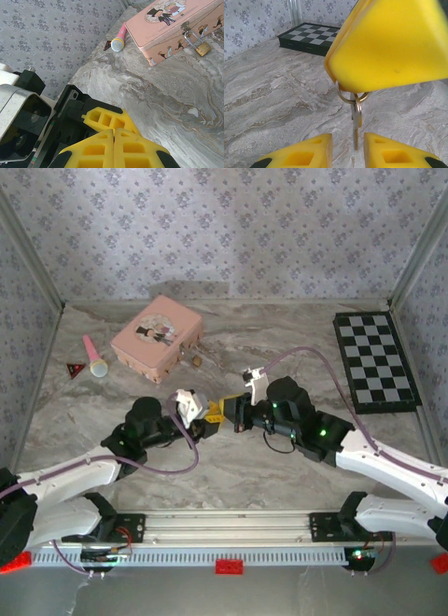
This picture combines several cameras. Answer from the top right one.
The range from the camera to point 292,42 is 58 cm.
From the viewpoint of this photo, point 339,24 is 74 cm away.
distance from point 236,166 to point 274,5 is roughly 65 cm
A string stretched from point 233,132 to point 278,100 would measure 11 cm.
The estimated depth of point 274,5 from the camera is 70 cm.
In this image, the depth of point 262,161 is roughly 6 cm.
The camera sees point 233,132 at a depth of 32 cm.
